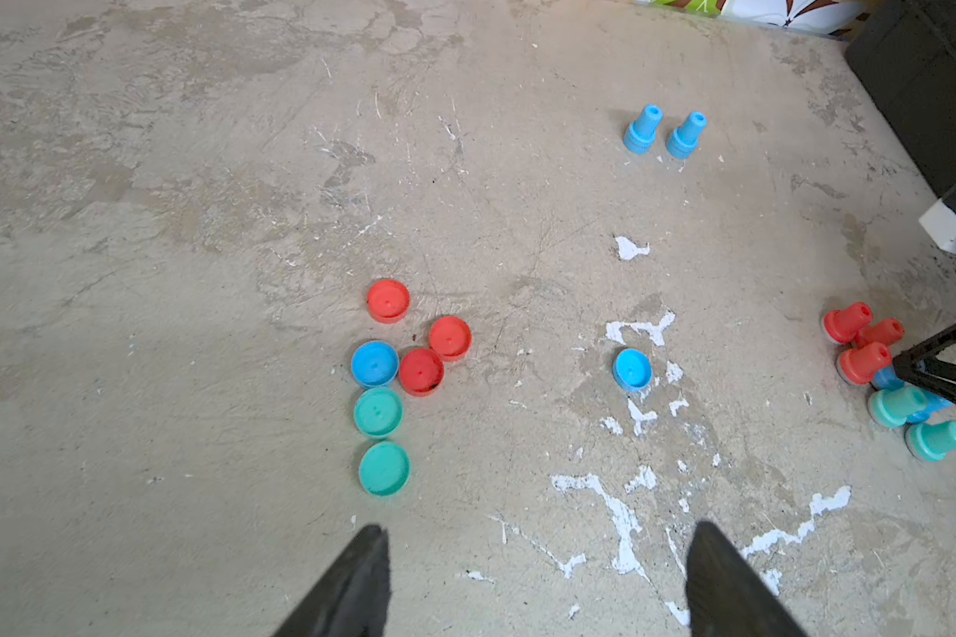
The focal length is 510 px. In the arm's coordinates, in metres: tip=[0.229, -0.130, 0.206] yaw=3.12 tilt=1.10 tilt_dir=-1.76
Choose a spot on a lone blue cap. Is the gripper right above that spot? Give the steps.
Lone blue cap: pixel (631, 369)
Going straight down, the gripper lands at: (424, 609)
Offset right in the image ≈ 0.122 m
Offset up in the image ≈ 0.130 m
Image right, in the arm's axes = (cos(yaw), sin(yaw)) = (cos(3.12), sin(3.12)) = (-1.000, 0.022)
Image up, in the arm's axes = (-sin(yaw), cos(yaw)) = (-0.022, -1.000)
Move = offset right × image right + offset up × image up = 0.122 × (-1.000, 0.022) + 0.130 × (-0.022, -1.000) = (-0.125, -0.127) m
Target = tip + move = (0.229, -0.130) + (-0.125, -0.127) = (0.104, -0.257) m
Length of the move = √((-0.125)² + (-0.127)²) = 0.178 m
Lined up (within 0.02 m)? 0.178 ≥ 0.02, so no
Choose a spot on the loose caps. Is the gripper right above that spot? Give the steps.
Loose caps: pixel (374, 365)
Going straight down, the gripper lands at: (424, 609)
Offset right in the image ≈ -0.043 m
Offset up in the image ≈ 0.111 m
Image right, in the arm's axes = (cos(yaw), sin(yaw)) = (cos(3.12), sin(3.12)) = (-1.000, 0.022)
Image up, in the arm's axes = (-sin(yaw), cos(yaw)) = (-0.022, -1.000)
Move = offset right × image right + offset up × image up = -0.043 × (-1.000, 0.022) + 0.111 × (-0.022, -1.000) = (0.041, -0.112) m
Target = tip + move = (0.229, -0.130) + (0.041, -0.112) = (0.270, -0.242) m
Length of the move = √(0.041² + (-0.112)²) = 0.119 m
Lined up (within 0.02 m)? 0.119 ≥ 0.02, so no
